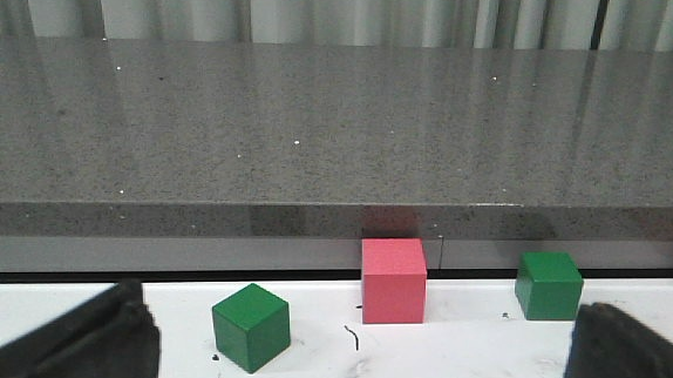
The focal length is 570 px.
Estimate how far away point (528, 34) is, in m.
1.138
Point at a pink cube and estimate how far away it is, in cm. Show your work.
Pixel: (394, 270)
Endpoints: (394, 238), (394, 323)
Span in the image = 323 - 238 = 85 px
True span ≈ 8.2 cm
Depth = focal length * true span / span in the image = 570 * 8.2 / 85 = 55.0 cm
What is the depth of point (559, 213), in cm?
58.3
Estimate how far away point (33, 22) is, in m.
1.081
